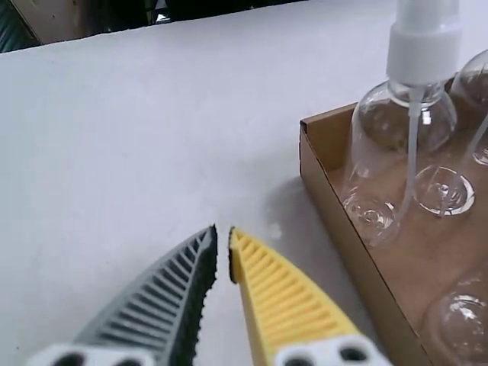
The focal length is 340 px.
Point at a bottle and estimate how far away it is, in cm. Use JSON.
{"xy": [406, 117], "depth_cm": 14.1}
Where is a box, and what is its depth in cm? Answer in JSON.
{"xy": [441, 249], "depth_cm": 20.8}
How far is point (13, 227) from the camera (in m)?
0.245
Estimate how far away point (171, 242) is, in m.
0.222
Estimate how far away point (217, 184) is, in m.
0.248
